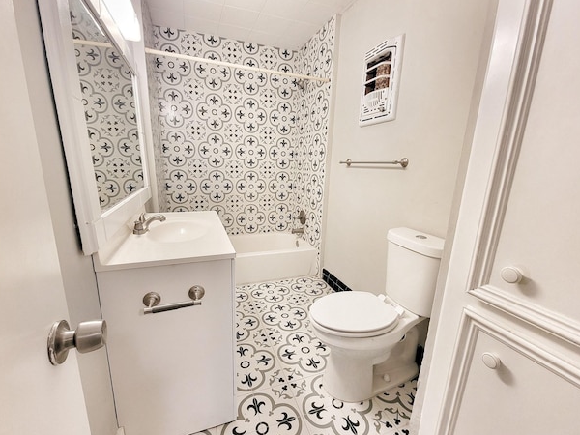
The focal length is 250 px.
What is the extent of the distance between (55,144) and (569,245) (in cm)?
109

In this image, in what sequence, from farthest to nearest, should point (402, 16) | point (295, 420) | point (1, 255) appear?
point (402, 16) > point (295, 420) > point (1, 255)

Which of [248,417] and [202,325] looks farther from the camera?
[248,417]

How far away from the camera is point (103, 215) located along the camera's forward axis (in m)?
0.80

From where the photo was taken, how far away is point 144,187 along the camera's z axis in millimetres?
1576

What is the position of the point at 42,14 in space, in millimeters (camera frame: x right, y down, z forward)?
(-560, -456, 556)

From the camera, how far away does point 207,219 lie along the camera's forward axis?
1.48 m

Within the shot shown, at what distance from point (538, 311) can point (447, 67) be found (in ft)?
3.86

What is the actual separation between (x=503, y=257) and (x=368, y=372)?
984 millimetres

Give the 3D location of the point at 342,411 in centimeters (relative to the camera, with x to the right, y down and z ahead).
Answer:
(25, 93, 120)

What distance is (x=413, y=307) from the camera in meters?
1.25

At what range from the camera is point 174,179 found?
2440 millimetres

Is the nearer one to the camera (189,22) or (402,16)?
(402,16)

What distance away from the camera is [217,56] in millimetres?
2371

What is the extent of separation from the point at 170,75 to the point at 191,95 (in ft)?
0.74

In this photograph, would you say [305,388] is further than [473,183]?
Yes

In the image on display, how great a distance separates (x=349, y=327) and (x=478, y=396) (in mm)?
526

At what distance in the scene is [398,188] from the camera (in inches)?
59.1

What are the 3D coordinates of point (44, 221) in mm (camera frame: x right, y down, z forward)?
(-351, 6, 349)

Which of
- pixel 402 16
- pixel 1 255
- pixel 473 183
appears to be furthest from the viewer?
pixel 402 16

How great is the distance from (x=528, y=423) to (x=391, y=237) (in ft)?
2.88

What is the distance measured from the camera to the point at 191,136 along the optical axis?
2.43 meters

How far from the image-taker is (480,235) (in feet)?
1.87
